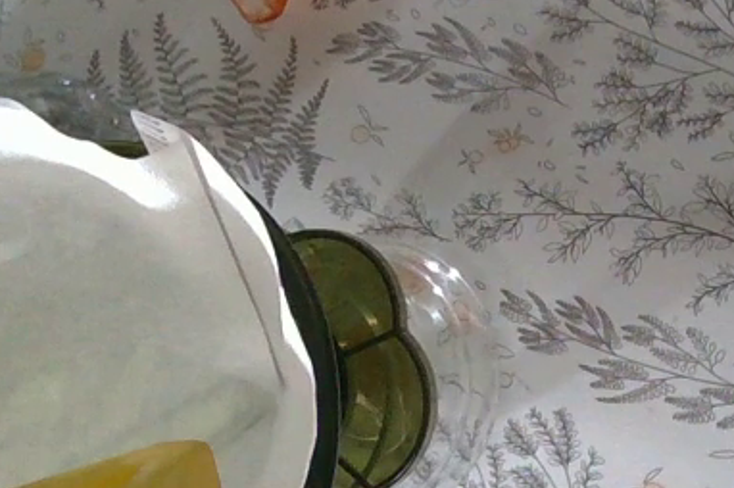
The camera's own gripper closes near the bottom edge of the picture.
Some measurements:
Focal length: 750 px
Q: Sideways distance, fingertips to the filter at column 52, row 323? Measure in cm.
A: Left: 7.9 cm
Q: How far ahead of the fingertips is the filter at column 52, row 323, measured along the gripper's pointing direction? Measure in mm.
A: Roughly 44 mm
